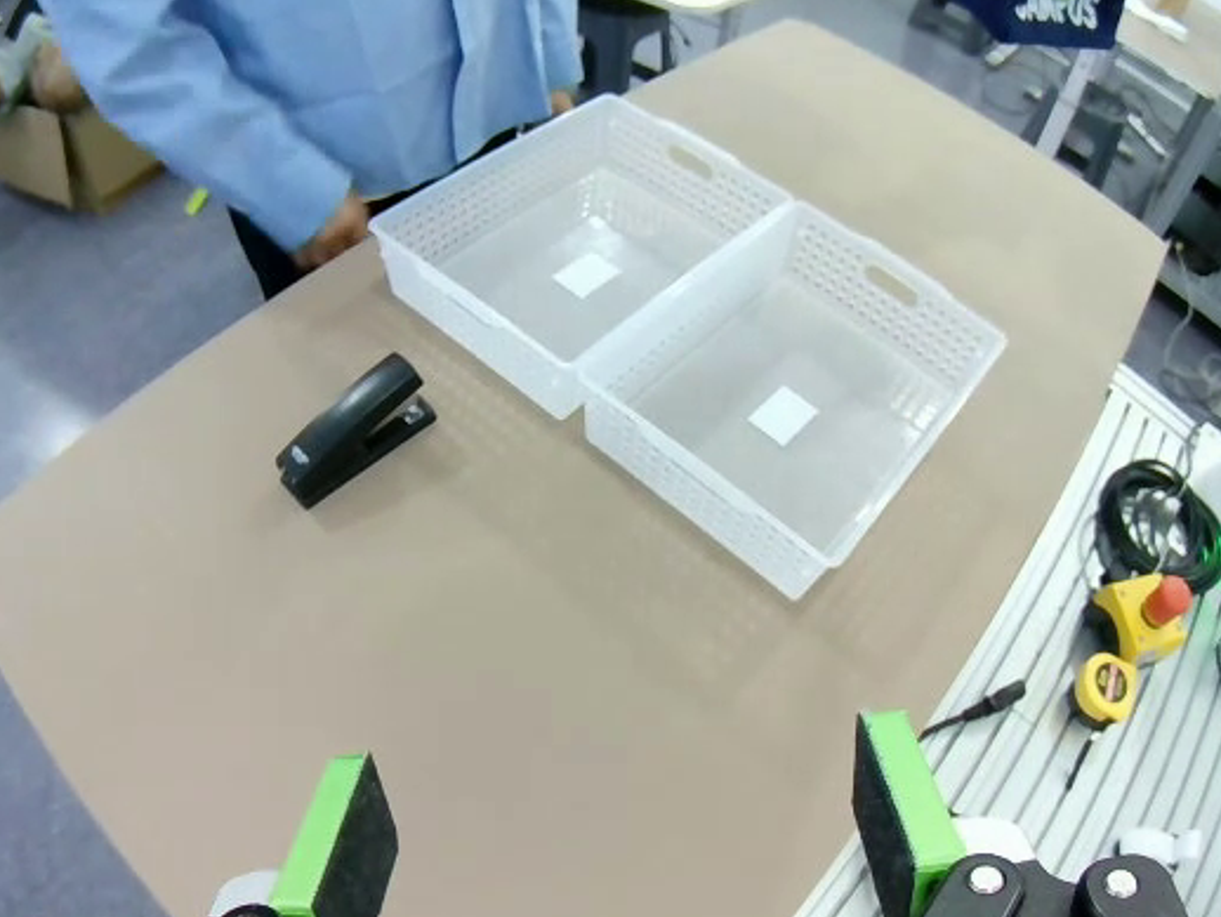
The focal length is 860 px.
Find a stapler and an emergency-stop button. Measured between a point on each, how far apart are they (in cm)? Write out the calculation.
Stapler: pixel (357, 427), depth ≈ 56.1 cm
Emergency-stop button: pixel (1156, 607), depth ≈ 64.3 cm
Gap across the image ≈ 69.4 cm
Depth gap = 64.3 - 56.1 = 8.2 cm
Total distance = √(gap across the image² + depth gap²) = √(69.4² + 8.2²) = 69.9 cm
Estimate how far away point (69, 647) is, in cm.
51.1
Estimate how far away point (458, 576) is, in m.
0.560
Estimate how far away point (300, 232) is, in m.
0.682
